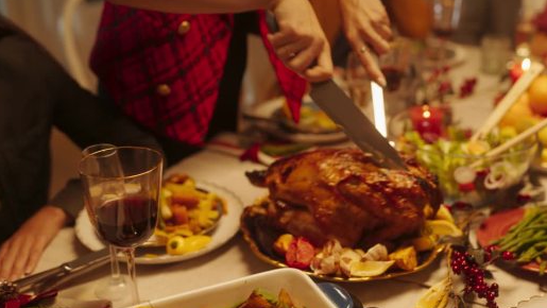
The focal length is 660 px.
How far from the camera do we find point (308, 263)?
1075mm

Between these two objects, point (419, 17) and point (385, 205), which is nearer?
point (385, 205)

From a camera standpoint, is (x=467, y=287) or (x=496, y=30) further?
(x=496, y=30)

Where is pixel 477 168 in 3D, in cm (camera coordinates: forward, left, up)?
(129, -40, -3)

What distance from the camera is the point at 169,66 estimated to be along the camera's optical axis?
4.90 feet

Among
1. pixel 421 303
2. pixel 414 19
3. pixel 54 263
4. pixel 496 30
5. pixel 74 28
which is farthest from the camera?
pixel 496 30

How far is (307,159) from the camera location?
1.18 metres

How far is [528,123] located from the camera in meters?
1.50

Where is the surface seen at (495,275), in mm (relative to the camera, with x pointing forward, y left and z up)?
(1105, -377, -207)

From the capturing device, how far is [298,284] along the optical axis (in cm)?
95

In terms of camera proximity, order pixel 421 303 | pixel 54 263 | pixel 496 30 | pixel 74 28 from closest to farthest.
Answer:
pixel 421 303, pixel 54 263, pixel 74 28, pixel 496 30

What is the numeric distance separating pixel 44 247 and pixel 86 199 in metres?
0.34

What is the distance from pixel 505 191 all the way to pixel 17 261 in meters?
0.94

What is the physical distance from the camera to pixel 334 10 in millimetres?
1722

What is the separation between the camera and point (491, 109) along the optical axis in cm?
189

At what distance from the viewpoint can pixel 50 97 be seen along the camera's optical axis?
5.40 ft

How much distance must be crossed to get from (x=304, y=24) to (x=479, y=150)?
47cm

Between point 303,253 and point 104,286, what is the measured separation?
0.33 m

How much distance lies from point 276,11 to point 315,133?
1.61 ft

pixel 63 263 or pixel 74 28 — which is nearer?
pixel 63 263

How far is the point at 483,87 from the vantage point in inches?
82.5

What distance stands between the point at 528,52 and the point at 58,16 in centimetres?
231

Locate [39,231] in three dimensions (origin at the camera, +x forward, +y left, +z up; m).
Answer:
(1.26, 0.43, -0.14)
